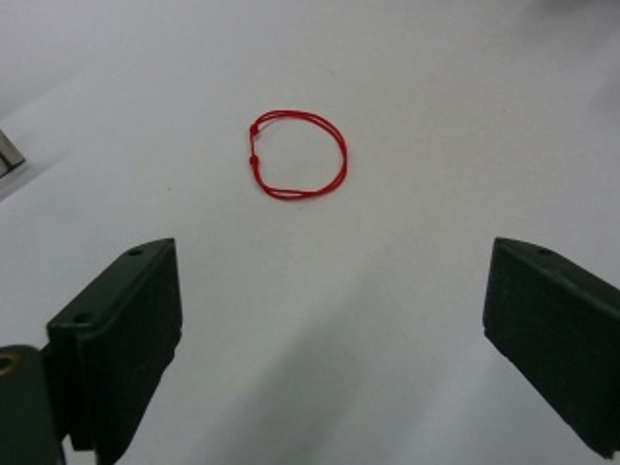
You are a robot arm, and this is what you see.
Operator: the surface at (531,157) or the surface at (252,433) nearer to camera
Robot: The surface at (252,433) sits closer.
Operator: camera distance: the surface at (138,144) less than the surface at (245,431)? True or false?
Robot: False
Operator: which one is more distant the surface at (526,90) or the surface at (51,266)
Robot: The surface at (526,90), I'd say.
Operator: Say the depth of the surface at (607,80). Answer in cm.
Robot: I'd say 24.0 cm.
